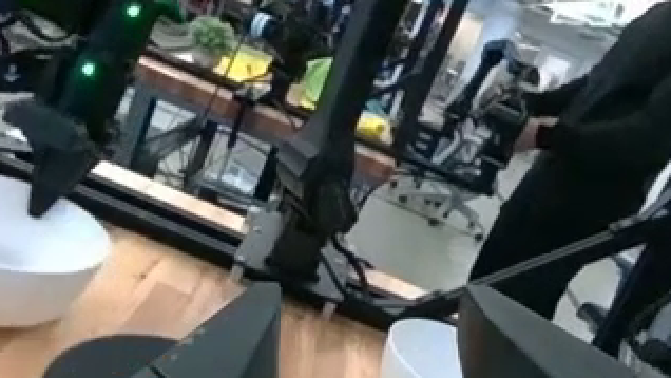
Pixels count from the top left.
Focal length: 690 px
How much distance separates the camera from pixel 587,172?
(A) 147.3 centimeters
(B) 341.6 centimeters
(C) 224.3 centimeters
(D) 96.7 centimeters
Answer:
A
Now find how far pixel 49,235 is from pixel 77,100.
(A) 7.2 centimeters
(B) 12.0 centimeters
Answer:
B
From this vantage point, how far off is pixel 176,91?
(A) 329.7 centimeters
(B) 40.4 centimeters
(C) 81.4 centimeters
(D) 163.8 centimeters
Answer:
D
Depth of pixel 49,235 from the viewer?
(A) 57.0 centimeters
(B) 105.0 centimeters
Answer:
A
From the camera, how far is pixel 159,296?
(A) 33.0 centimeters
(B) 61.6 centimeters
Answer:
B
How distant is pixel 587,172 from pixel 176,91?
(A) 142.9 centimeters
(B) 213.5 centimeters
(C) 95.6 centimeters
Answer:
C
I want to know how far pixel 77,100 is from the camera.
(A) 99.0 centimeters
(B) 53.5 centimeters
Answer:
B
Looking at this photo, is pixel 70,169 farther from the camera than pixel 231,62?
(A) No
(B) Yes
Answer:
A
